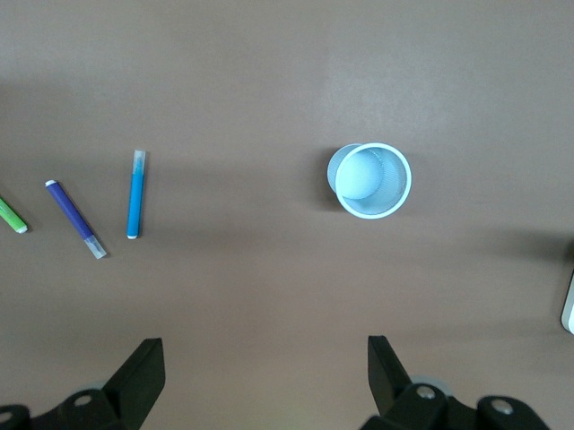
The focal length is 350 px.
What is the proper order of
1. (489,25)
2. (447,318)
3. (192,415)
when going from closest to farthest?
(489,25) < (447,318) < (192,415)

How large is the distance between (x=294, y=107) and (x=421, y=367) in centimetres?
46.3

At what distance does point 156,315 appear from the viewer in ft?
1.822

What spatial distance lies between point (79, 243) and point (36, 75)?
0.243 metres

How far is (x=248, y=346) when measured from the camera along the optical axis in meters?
0.566

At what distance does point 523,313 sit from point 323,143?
41.9 cm

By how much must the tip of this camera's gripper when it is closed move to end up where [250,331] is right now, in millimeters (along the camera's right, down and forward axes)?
(-51, 126, 396)

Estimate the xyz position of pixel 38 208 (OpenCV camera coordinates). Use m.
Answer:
(-0.377, -0.012, 0.516)

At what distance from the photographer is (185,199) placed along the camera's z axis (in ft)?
1.676

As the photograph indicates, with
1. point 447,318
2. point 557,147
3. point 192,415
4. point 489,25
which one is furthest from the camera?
point 192,415

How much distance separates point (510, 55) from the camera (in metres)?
0.461

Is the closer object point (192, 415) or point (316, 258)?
point (316, 258)

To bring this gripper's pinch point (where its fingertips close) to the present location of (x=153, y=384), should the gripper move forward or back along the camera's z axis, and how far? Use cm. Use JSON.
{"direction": "back", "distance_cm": 2.5}

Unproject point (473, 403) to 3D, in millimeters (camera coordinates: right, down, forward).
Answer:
(314, 320, 587)

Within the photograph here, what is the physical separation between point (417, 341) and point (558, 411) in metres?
0.283

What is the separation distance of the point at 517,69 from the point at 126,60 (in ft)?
1.737

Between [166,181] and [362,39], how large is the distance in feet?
1.100

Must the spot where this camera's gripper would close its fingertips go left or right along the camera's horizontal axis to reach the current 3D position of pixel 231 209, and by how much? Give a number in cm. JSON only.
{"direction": "left", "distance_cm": 7.4}

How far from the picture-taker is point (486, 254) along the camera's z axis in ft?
1.726

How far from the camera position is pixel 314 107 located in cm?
47.9

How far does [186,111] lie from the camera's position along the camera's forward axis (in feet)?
1.581

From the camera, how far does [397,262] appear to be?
1.740 ft

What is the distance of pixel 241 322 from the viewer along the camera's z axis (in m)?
0.557

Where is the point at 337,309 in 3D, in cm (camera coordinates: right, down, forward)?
(7.7, 14.8, 54.9)

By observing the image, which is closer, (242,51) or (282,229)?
(242,51)

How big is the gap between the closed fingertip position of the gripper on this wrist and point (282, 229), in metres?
0.358

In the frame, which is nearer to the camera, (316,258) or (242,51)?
(242,51)
